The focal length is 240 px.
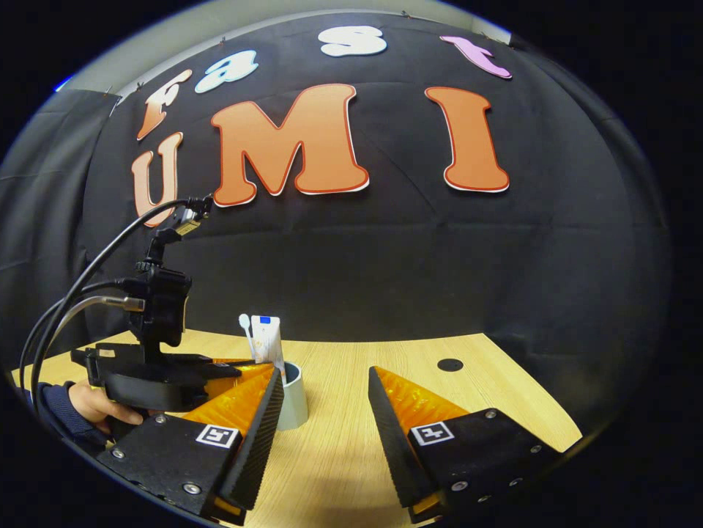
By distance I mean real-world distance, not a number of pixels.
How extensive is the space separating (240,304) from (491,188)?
2.139ft

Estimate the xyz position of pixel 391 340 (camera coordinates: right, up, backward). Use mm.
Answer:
(97, -196, -527)

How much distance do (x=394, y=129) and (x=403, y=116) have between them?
4.4 centimetres

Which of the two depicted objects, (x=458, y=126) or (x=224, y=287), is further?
(x=224, y=287)

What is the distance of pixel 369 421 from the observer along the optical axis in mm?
262

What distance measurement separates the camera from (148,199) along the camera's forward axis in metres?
0.521

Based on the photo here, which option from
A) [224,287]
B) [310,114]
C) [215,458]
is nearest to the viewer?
[215,458]

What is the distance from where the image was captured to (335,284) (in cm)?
51.0

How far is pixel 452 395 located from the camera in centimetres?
30.3

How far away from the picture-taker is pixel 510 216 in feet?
1.409

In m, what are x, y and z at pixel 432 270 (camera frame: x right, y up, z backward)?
(0.168, -0.011, -0.481)

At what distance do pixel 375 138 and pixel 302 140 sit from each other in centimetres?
14.9

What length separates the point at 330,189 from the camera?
0.462m

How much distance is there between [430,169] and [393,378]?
1.463 feet

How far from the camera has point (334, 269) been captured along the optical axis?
1.649 ft

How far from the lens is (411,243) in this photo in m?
0.474

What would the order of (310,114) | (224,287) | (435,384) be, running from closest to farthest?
1. (435,384)
2. (310,114)
3. (224,287)

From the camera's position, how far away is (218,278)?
1.765 ft

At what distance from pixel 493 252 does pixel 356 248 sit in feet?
0.971

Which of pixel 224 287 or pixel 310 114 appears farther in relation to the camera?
pixel 224 287

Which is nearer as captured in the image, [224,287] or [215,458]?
[215,458]

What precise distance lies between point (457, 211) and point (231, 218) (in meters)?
0.490

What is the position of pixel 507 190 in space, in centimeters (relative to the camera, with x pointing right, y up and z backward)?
(33.8, 18.5, -41.8)
